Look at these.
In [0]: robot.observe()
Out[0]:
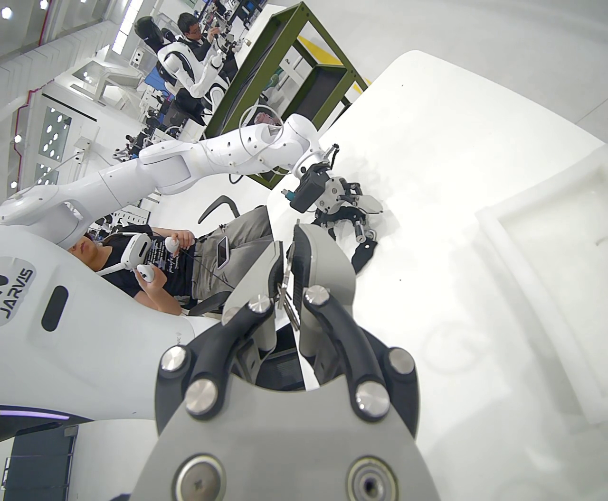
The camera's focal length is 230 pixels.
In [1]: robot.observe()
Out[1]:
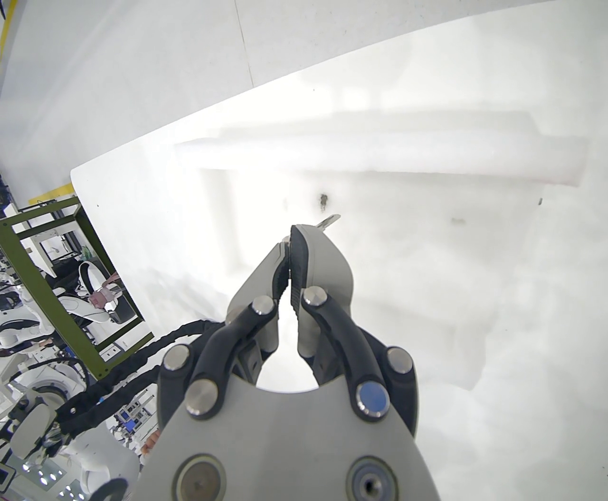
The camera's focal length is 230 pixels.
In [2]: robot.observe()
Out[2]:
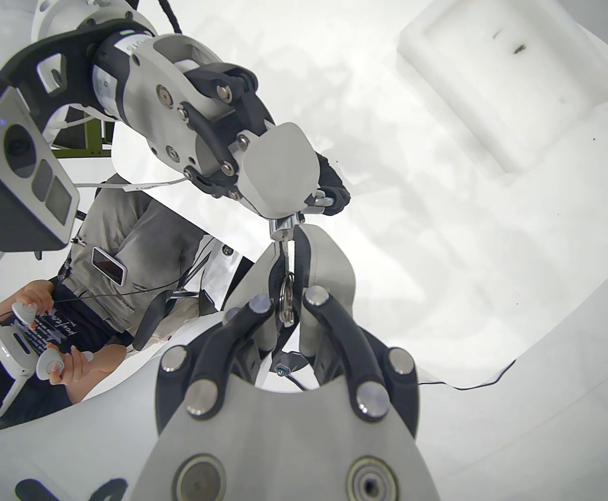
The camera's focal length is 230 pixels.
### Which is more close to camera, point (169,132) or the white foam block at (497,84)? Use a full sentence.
Out of point (169,132) and the white foam block at (497,84), closest to the camera is point (169,132).

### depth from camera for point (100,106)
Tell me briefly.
Measured from the camera, point (100,106) is 14.0 cm away.

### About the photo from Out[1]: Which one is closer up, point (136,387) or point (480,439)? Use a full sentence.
In the depth comparison of point (136,387) and point (480,439), the closer one is point (480,439).

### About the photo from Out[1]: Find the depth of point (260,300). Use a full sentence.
From where the picture was taken, point (260,300) is about 8.6 cm away.

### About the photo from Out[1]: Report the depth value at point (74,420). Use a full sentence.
The estimated depth of point (74,420) from the camera is 24.1 cm.

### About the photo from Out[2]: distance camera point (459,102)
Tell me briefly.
Point (459,102) is at a depth of 29.3 cm.

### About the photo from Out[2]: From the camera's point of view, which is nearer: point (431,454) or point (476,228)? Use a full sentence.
Of point (431,454) and point (476,228), the one in front from the camera's view is point (476,228).

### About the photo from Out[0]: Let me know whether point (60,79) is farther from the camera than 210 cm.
Yes

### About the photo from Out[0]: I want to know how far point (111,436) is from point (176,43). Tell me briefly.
The 3D distance between point (111,436) and point (176,43) comes to 441.4 cm.

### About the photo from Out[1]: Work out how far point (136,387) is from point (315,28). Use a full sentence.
A straight line from point (136,387) to point (315,28) would be 92.0 cm long.

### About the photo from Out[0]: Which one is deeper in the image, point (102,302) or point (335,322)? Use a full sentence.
When point (335,322) and point (102,302) are compared by camera distance, the farther is point (102,302).

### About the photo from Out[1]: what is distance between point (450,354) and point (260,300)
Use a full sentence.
The actual distance between point (450,354) and point (260,300) is close to 20.2 cm.

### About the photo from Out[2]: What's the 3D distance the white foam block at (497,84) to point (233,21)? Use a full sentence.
The direct distance between the white foam block at (497,84) and point (233,21) works out to 42.7 cm.

